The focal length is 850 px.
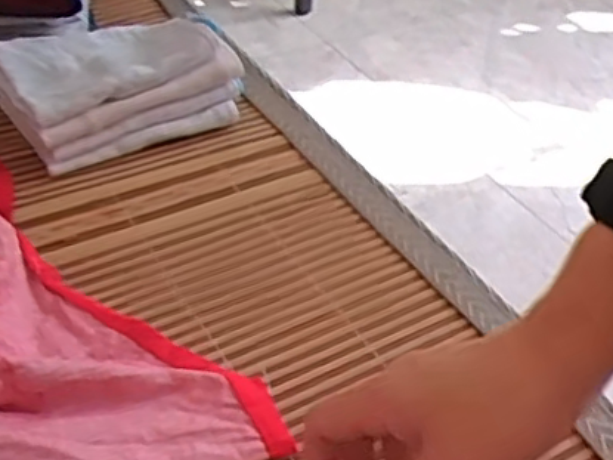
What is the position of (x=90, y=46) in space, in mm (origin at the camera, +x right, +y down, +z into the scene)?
(-165, -140, 657)

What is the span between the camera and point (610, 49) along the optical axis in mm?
1892

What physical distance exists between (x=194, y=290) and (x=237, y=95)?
19.1cm

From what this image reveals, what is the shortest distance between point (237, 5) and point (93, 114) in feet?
5.123

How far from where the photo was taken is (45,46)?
65.1 centimetres

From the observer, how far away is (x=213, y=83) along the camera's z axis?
62.2 cm

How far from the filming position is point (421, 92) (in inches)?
69.44

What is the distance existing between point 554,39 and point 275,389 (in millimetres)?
1669

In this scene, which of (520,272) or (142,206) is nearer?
(142,206)

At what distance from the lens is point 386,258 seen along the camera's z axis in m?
0.526

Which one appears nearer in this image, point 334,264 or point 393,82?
point 334,264

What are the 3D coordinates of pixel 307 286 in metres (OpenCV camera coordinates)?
(0.001, 0.034, 0.510)

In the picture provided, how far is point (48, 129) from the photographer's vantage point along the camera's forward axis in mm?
576

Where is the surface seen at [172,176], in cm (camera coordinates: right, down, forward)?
(-9.3, -3.7, 59.4)

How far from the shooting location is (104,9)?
2.626ft

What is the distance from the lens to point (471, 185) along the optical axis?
144.3cm

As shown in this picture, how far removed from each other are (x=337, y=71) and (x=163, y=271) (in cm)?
134.7

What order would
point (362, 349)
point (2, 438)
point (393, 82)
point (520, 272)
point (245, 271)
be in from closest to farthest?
point (2, 438) → point (362, 349) → point (245, 271) → point (520, 272) → point (393, 82)

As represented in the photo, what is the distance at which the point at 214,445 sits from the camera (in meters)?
0.409

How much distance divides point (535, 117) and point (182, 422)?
141.5 cm

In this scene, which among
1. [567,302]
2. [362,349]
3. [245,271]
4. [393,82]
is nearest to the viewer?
[567,302]

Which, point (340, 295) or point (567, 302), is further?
point (340, 295)

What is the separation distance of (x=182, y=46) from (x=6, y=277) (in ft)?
0.780
